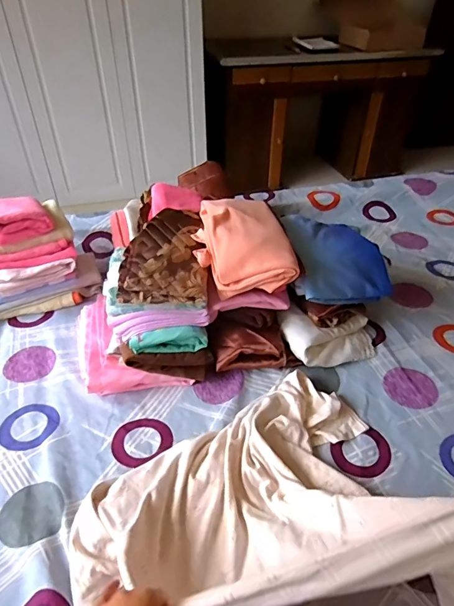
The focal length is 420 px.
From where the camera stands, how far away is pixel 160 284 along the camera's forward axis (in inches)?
26.66

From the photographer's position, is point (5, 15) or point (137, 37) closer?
point (5, 15)

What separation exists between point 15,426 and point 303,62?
1684mm

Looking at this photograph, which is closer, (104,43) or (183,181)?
(183,181)

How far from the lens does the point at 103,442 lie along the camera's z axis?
2.203 feet

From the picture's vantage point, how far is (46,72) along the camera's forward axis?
60.31 inches

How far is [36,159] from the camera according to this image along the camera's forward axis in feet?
5.605

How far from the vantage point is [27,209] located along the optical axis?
81.5cm

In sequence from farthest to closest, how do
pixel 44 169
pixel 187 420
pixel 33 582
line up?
pixel 44 169
pixel 187 420
pixel 33 582

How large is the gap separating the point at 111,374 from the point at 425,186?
1050 millimetres

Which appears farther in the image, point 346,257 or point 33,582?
point 346,257

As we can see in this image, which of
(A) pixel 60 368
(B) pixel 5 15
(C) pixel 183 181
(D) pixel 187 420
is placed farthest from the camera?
(B) pixel 5 15

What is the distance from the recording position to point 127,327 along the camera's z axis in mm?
717

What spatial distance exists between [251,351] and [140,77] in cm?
137.1

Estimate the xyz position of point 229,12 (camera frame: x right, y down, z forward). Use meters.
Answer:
(0.011, -1.421, 2.072)

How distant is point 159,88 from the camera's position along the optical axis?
65.90 inches

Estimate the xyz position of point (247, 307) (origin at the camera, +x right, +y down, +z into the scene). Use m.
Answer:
(0.037, 0.007, 0.744)

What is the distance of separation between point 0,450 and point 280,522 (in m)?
0.442

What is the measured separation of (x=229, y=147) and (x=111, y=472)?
160.2 cm

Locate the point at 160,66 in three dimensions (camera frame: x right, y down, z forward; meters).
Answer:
(-0.257, -0.908, 1.627)

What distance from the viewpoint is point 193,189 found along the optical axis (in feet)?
3.274

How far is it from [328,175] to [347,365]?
191.7 cm

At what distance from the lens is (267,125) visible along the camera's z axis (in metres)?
1.896
